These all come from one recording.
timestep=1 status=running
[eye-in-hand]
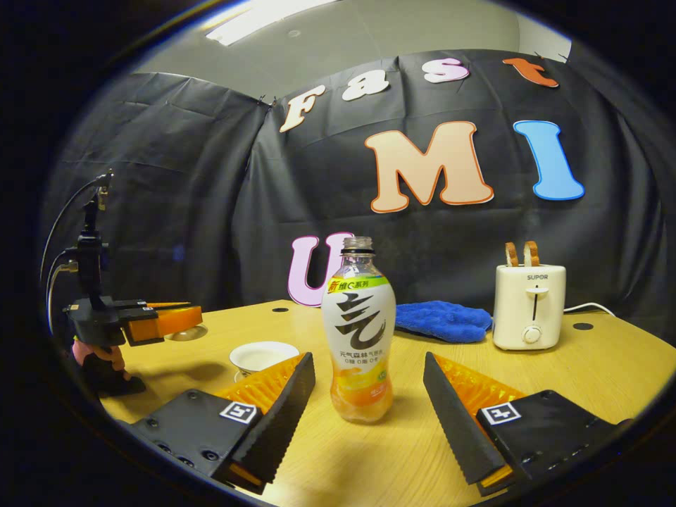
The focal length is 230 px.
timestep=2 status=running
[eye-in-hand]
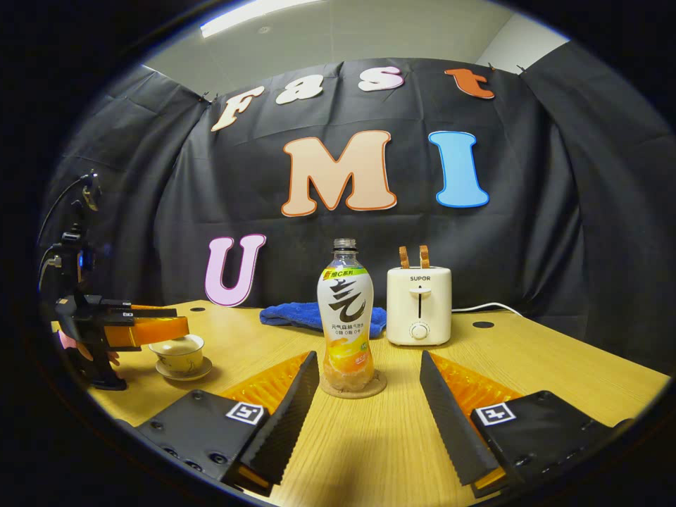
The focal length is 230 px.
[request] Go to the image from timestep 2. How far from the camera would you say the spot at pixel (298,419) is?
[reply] about 83 millimeters
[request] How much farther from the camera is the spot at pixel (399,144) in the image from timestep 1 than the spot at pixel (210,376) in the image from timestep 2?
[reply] 433 millimeters
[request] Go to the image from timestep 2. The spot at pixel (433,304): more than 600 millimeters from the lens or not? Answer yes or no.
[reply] no
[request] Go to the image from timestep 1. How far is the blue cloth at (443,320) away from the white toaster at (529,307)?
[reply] about 204 millimeters
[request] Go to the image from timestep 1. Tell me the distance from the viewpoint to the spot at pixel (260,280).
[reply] about 1049 millimeters
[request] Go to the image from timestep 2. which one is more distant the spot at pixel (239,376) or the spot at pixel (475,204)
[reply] the spot at pixel (475,204)
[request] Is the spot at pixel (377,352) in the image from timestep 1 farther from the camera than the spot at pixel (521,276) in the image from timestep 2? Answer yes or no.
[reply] no
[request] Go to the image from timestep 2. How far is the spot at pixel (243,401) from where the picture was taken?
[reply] about 80 millimeters
